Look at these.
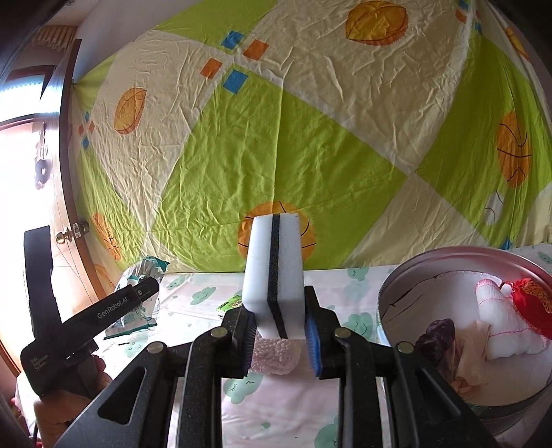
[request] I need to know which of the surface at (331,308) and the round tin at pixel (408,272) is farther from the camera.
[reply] surface at (331,308)
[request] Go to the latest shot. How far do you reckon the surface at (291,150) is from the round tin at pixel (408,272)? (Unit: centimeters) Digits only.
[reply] 24.7
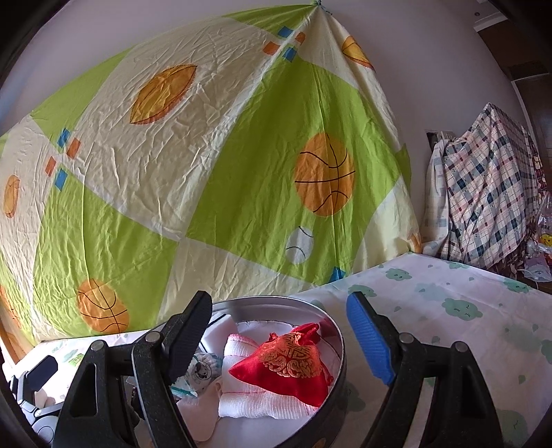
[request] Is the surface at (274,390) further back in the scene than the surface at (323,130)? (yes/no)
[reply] No
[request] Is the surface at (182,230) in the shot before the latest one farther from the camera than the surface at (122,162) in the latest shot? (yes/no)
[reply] Yes
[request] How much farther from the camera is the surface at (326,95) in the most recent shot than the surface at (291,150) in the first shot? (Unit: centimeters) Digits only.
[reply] 5.7
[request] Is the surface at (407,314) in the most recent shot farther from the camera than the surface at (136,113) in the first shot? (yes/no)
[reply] No
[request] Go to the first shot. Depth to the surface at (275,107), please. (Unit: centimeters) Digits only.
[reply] 29.1
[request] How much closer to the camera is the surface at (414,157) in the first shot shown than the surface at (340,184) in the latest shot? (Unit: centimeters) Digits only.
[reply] 13.2
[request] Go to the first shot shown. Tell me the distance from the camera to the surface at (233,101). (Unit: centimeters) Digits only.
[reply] 30.0
